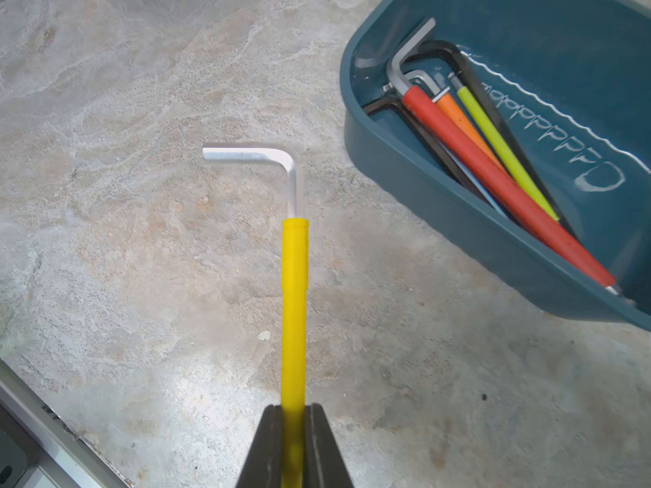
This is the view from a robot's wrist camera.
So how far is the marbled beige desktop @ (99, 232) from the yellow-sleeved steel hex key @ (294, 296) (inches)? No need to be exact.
approximately 9 in
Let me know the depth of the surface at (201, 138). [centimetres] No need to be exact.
approximately 24 cm
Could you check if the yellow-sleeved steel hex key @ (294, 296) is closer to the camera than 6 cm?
no
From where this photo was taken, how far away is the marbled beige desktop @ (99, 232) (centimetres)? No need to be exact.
approximately 21 cm
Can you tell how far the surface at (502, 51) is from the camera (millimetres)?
approximately 241 mm
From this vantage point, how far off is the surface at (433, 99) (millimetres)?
approximately 243 mm
